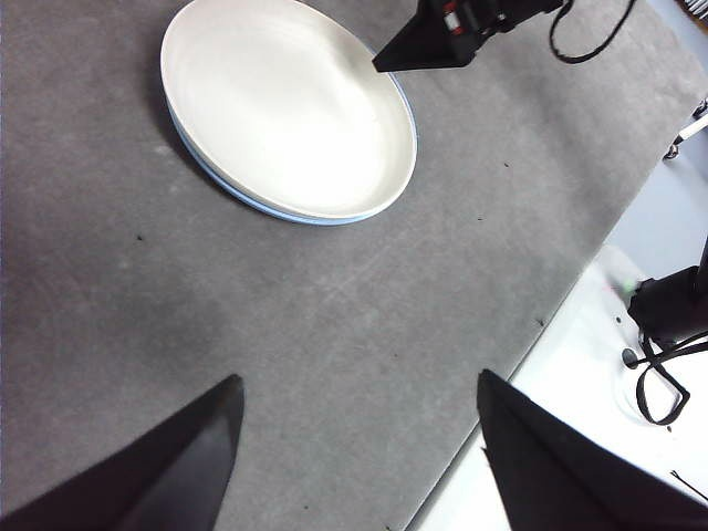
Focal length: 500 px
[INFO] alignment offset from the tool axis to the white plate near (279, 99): left 6.8 centimetres, up 5.5 centimetres
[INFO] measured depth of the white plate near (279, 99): 40.3 centimetres
